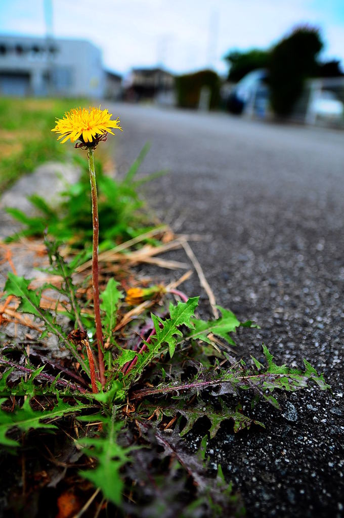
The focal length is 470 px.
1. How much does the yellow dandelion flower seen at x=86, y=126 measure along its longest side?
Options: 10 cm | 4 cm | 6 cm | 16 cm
4 cm
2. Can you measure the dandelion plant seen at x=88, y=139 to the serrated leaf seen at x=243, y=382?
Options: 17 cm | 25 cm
17 cm
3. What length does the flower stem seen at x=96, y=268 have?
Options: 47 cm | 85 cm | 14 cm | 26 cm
14 cm
